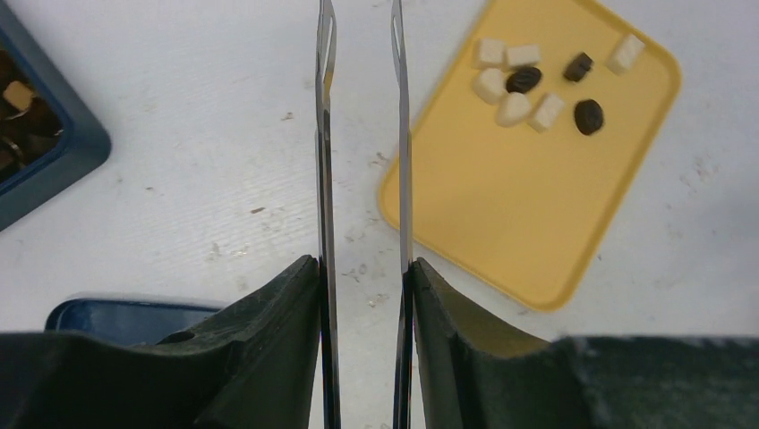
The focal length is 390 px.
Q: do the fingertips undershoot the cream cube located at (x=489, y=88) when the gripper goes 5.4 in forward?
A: Yes.
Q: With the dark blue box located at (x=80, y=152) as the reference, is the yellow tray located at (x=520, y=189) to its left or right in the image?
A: right
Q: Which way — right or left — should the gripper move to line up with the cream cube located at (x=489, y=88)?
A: right
